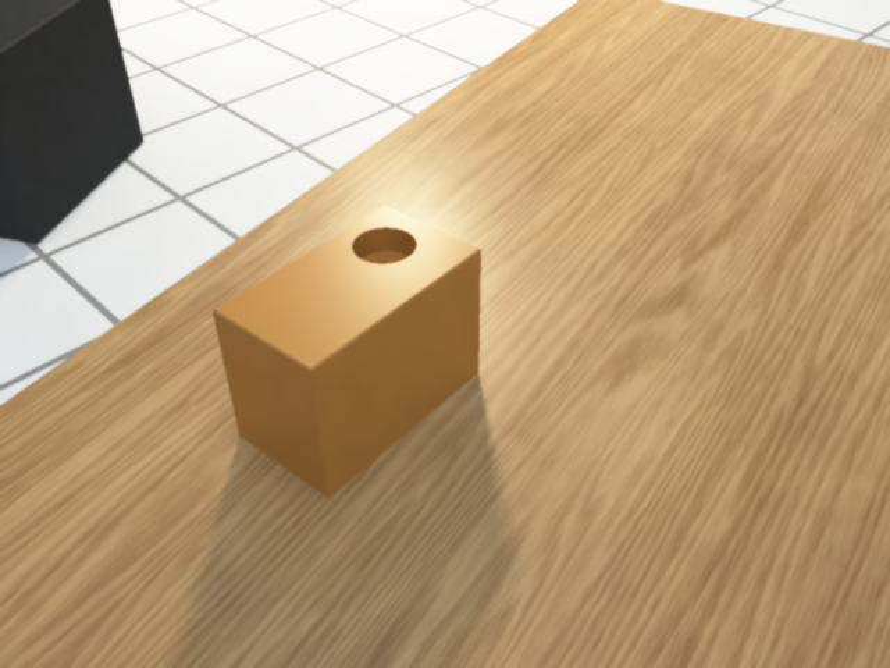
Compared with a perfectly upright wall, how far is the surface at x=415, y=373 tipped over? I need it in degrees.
0
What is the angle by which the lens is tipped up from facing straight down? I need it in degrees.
50
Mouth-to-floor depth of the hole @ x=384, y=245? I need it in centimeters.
0.9
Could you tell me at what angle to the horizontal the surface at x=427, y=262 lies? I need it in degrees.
0
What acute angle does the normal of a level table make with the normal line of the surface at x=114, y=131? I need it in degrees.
90
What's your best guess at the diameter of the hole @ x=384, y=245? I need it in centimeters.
1.9
